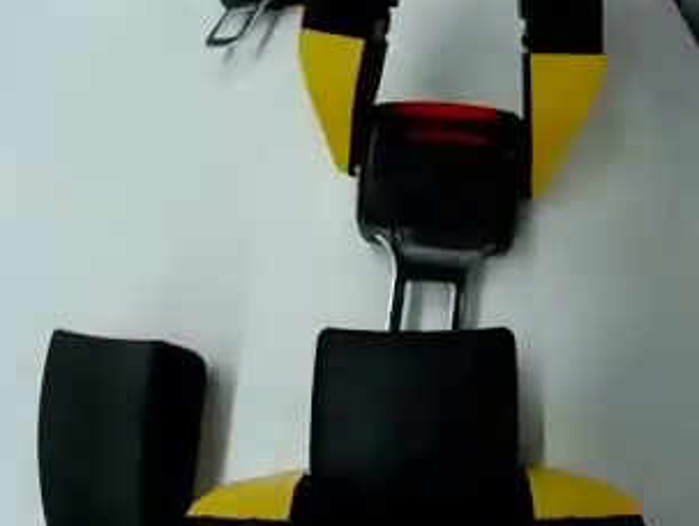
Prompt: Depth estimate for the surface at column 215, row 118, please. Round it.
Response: Roughly 8 inches

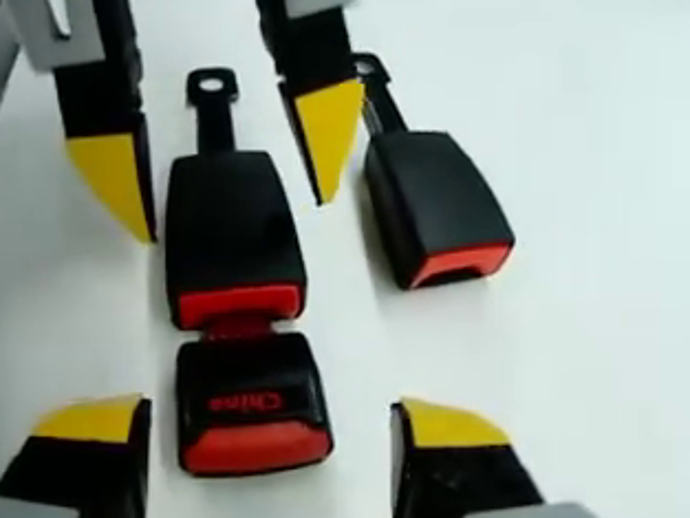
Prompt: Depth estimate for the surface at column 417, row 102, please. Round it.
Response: Roughly 10 inches

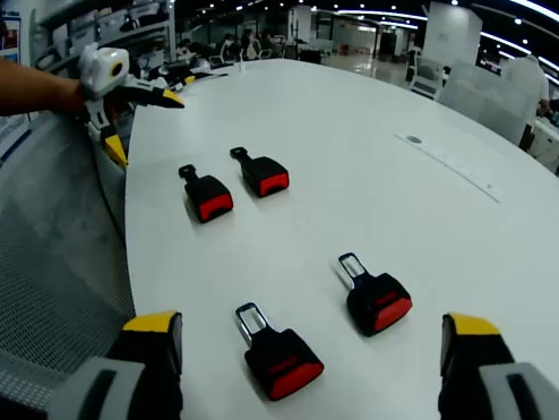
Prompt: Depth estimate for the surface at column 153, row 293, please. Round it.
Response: Roughly 9 inches

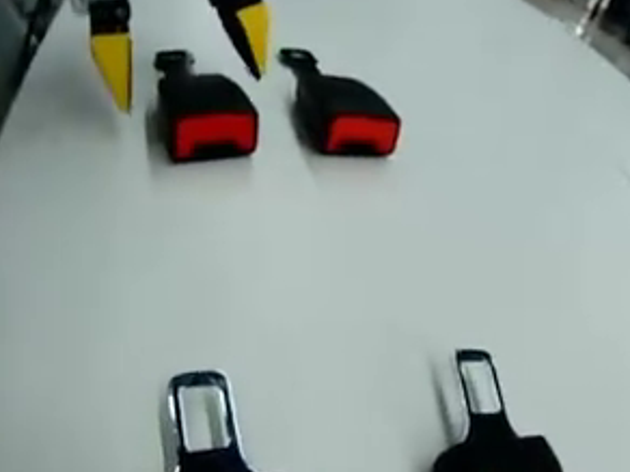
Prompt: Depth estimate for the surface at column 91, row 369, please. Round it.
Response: Roughly 6 inches

